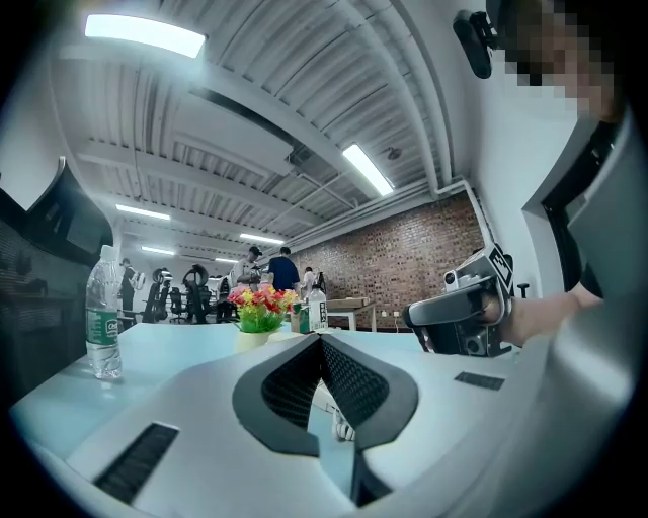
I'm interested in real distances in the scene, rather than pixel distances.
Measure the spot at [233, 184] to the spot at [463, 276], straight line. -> 3.35 m
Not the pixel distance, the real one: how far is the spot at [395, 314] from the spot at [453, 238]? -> About 1.97 m.
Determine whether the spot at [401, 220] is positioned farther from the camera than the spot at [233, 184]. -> yes
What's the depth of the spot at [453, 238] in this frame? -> Maybe 2.45 m.
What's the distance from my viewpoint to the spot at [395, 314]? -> Approximately 3.06 m.
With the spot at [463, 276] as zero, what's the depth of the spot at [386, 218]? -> 3.19 m behind.
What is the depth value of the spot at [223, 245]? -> Roughly 4.84 m from the viewpoint.
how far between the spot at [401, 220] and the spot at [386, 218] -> Close to 0.36 m.
